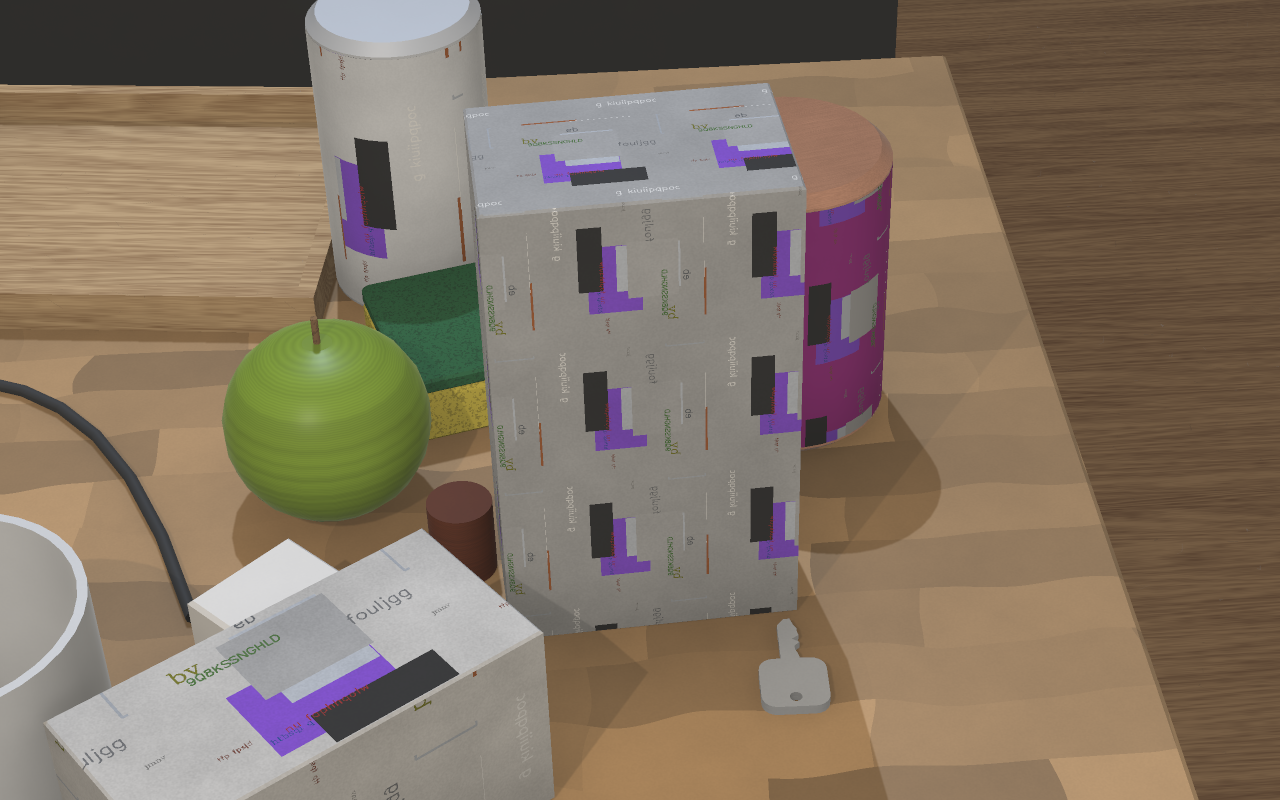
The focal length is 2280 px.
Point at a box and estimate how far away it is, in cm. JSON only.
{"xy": [642, 353], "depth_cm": 68.9}
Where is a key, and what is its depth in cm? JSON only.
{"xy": [793, 678], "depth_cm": 73.0}
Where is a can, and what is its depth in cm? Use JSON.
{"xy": [396, 132], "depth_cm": 84.8}
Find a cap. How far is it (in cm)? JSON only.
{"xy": [464, 524], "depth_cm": 75.8}
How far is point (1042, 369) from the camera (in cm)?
86.5
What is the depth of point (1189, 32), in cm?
302.2
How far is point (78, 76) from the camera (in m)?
1.267
